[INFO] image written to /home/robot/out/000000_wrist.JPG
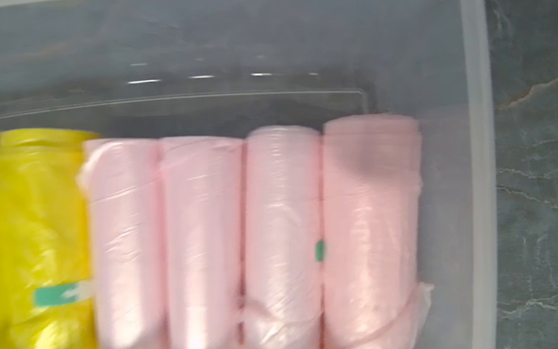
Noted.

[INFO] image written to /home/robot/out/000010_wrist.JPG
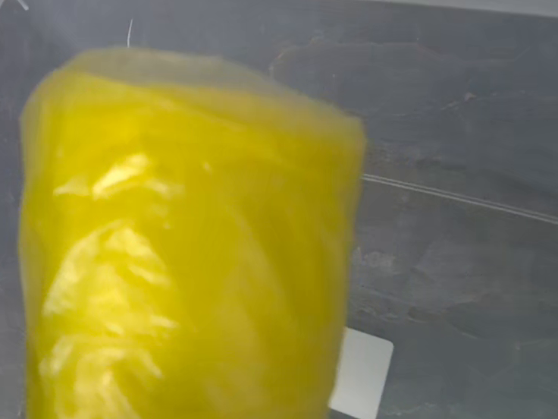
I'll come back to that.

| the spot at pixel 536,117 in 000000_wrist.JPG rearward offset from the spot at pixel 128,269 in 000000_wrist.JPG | 0.05m |
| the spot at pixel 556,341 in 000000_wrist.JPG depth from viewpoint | 0.22m |
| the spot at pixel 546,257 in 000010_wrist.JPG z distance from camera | 0.22m |
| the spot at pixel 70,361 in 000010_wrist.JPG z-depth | 0.06m |
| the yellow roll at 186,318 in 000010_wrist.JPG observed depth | 0.06m |
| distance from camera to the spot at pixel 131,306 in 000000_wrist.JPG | 0.17m |
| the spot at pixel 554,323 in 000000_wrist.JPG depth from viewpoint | 0.22m |
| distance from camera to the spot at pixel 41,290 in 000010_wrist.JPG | 0.06m |
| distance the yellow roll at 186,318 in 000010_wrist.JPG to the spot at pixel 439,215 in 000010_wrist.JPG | 0.18m |
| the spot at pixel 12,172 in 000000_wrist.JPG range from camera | 0.17m |
